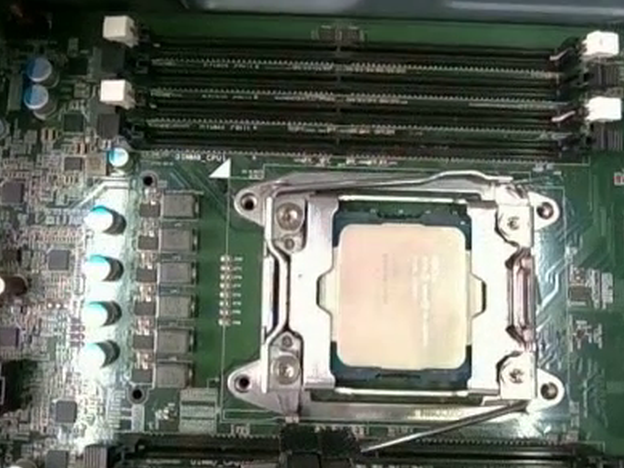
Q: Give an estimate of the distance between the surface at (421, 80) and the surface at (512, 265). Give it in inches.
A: 2.5 inches
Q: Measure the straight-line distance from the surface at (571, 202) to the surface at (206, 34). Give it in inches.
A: 5.1 inches
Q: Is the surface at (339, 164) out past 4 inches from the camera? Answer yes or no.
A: Yes
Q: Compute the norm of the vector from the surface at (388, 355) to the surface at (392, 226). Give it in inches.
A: 1.5 inches
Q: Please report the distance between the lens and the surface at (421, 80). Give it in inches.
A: 8.0 inches
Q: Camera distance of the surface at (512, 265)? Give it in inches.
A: 7.8 inches
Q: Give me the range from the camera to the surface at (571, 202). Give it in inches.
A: 8.1 inches
